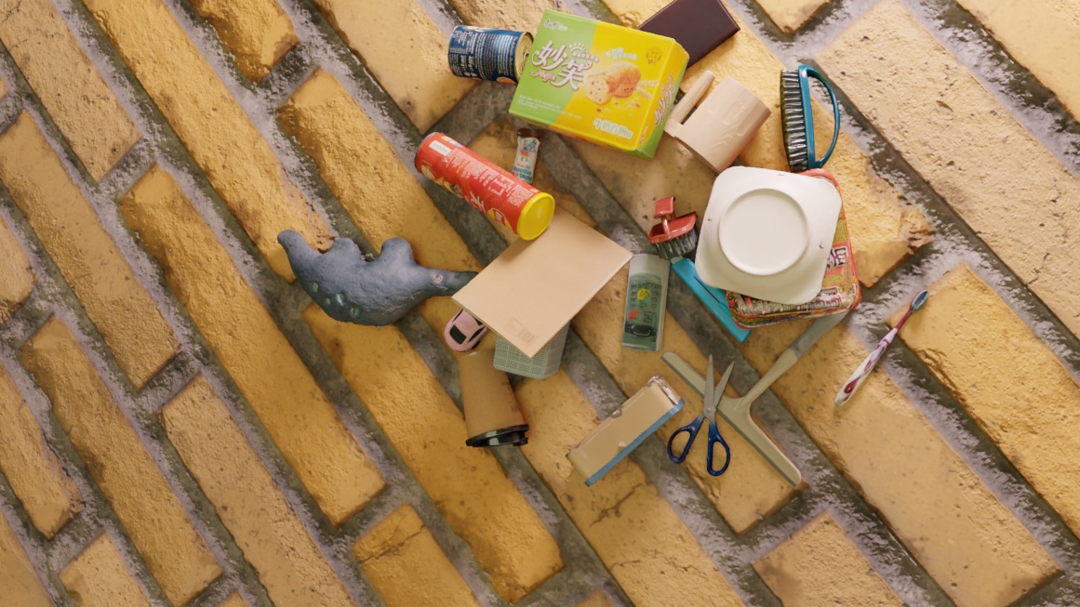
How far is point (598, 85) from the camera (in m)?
1.14
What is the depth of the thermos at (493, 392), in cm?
122.7
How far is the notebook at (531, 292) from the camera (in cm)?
116.8
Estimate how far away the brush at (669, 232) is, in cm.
112.1
